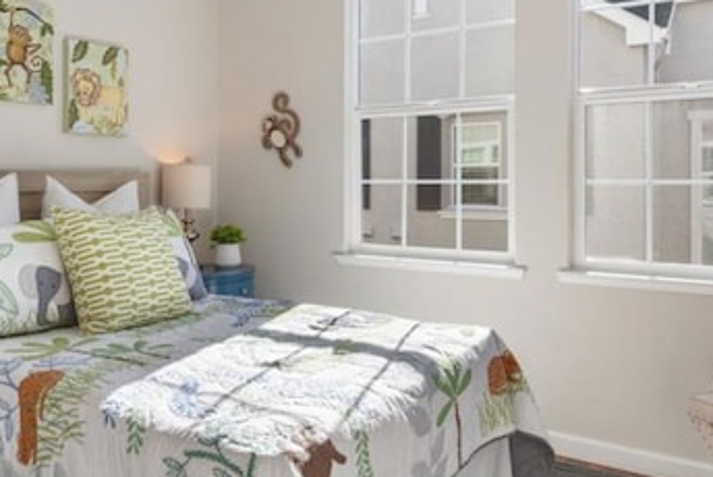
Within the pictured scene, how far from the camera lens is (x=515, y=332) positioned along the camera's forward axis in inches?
131

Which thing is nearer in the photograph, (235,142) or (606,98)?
(606,98)

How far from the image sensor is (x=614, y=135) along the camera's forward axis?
3131 mm

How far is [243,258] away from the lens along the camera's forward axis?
4073 millimetres

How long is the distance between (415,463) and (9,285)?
4.60ft

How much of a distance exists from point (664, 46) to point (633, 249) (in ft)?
2.77

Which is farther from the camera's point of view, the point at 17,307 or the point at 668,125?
the point at 668,125

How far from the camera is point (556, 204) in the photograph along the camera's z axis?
3185mm

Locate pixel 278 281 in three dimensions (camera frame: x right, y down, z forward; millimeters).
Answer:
(-439, 231, 3961)

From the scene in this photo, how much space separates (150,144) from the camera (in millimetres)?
3684

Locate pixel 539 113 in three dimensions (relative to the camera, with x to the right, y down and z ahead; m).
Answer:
(0.79, -0.55, 3.18)

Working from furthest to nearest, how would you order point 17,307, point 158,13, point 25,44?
point 158,13 → point 25,44 → point 17,307

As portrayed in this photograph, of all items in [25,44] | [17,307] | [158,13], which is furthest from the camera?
[158,13]

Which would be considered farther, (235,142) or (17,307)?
(235,142)

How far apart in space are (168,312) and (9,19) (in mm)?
1497

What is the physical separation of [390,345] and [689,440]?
1.45 meters

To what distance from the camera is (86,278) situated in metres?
2.39

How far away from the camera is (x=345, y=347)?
2249 mm

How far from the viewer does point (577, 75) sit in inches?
124

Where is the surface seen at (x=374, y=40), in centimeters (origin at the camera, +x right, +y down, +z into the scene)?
(9, -104, 370)

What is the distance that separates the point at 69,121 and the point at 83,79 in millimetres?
218

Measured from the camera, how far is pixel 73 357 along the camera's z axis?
79.6 inches

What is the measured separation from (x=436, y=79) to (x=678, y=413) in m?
1.77
